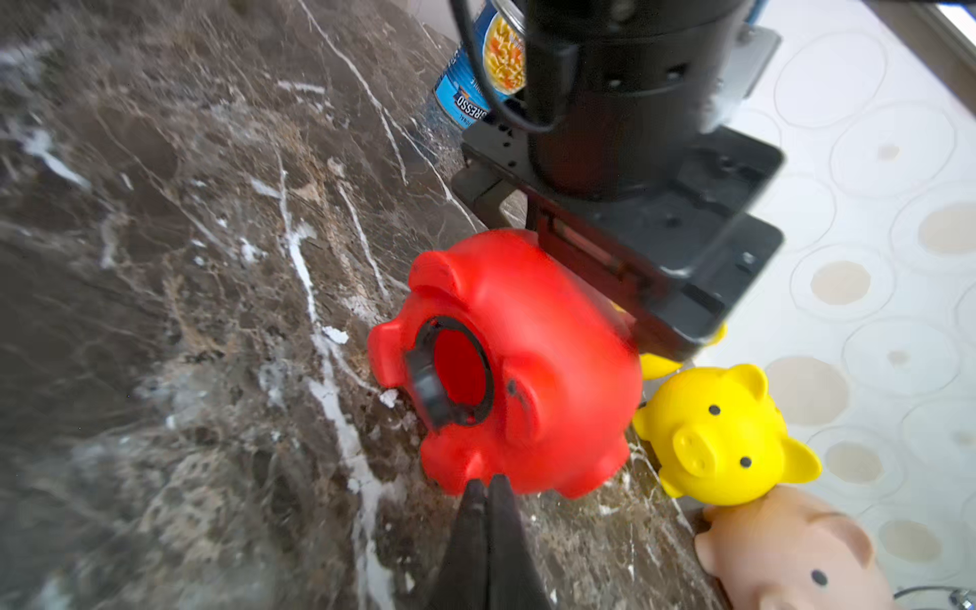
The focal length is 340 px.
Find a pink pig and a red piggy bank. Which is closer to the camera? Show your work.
Pink pig: pixel (788, 553), depth ≈ 23.0 cm
Red piggy bank: pixel (506, 348), depth ≈ 12.1 cm
Comparison: 12.1 < 23.0
Answer: red piggy bank
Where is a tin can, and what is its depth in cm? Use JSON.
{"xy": [499, 30], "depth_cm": 33.8}
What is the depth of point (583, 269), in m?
0.13
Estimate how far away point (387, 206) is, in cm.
24.5
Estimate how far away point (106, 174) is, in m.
0.14
